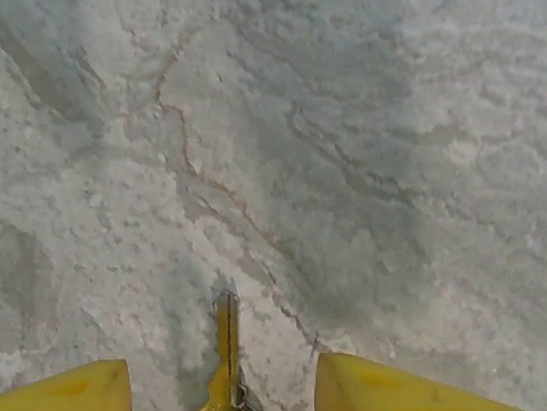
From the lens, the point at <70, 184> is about 11.4 cm away.
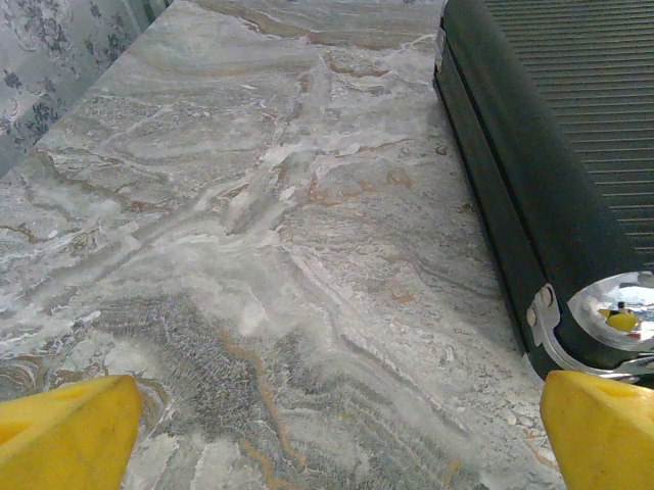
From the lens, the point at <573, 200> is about 11.9 cm away.
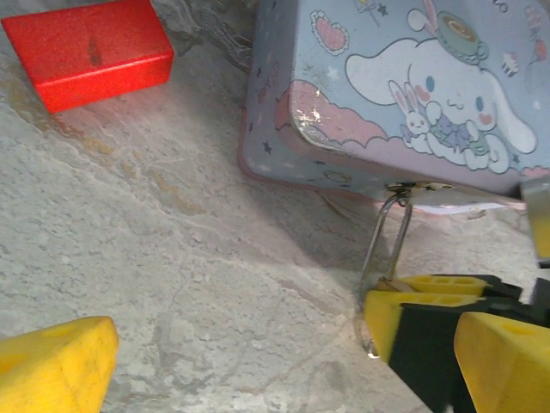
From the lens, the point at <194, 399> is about 16.9 cm away.
